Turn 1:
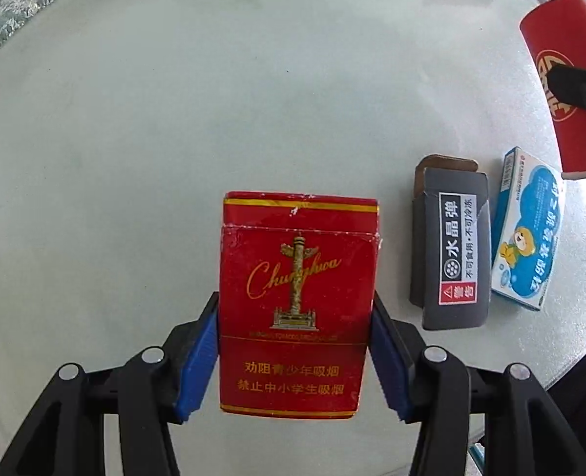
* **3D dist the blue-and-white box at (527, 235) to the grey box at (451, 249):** 7.2 centimetres.
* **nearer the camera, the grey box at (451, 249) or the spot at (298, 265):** The spot at (298, 265).
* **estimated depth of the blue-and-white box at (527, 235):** 16.6 centimetres.
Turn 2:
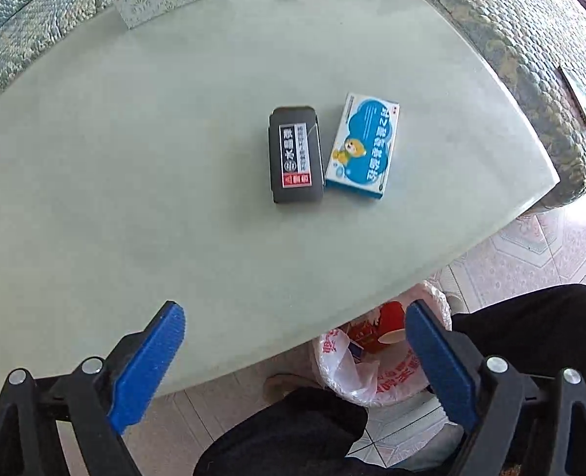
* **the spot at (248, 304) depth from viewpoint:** 29.5 centimetres.
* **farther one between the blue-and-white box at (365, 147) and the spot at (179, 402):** The spot at (179, 402).
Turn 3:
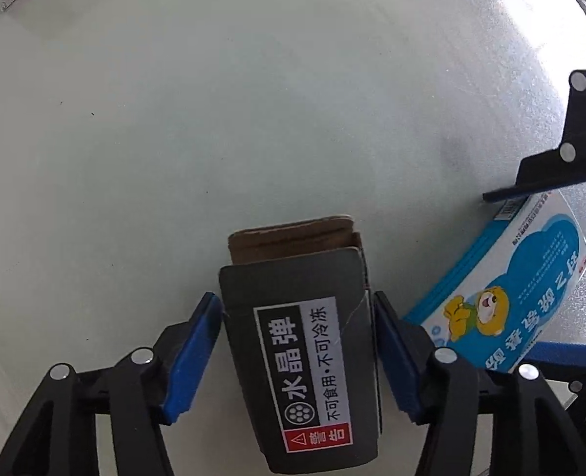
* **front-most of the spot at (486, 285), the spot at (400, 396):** The spot at (400, 396).
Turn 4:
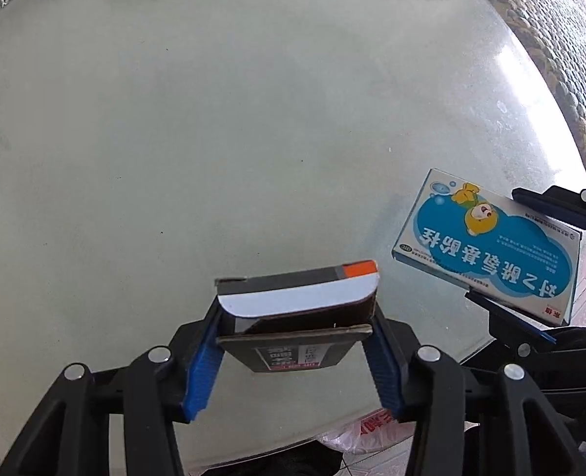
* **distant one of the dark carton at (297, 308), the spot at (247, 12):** The spot at (247, 12).
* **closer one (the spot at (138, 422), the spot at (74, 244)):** The spot at (138, 422).
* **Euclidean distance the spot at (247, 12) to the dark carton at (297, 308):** 26.0 centimetres.
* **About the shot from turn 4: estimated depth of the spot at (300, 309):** 7.9 centimetres.
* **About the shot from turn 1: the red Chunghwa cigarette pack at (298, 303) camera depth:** 10.3 centimetres.
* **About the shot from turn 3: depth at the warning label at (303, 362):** 10.0 centimetres.
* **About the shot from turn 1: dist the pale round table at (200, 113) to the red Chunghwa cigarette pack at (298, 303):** 17.0 centimetres.
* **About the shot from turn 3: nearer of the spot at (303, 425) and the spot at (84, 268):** The spot at (303, 425).
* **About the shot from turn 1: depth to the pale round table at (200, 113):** 20.4 centimetres.
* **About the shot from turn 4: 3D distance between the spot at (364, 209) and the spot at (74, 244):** 21.8 centimetres.
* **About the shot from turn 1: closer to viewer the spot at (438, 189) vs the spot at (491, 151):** The spot at (438, 189).
